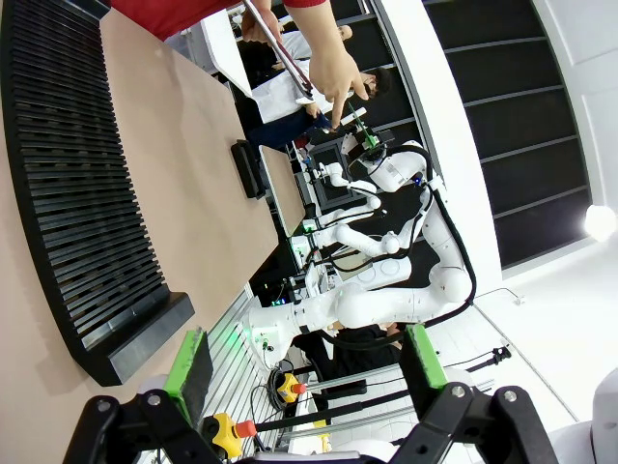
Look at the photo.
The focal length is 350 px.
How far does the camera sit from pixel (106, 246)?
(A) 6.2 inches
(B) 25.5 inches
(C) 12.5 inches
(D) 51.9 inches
(C)

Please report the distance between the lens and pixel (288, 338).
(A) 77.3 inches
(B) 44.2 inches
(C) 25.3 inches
(B)

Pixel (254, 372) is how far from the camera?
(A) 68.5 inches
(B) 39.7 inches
(B)

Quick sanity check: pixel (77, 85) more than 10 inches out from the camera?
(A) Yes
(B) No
(A)

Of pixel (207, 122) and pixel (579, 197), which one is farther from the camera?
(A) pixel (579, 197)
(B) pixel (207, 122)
(A)

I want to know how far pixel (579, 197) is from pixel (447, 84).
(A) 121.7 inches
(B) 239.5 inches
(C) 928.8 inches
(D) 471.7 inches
(A)

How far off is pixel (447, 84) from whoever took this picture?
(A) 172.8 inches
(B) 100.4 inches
(A)

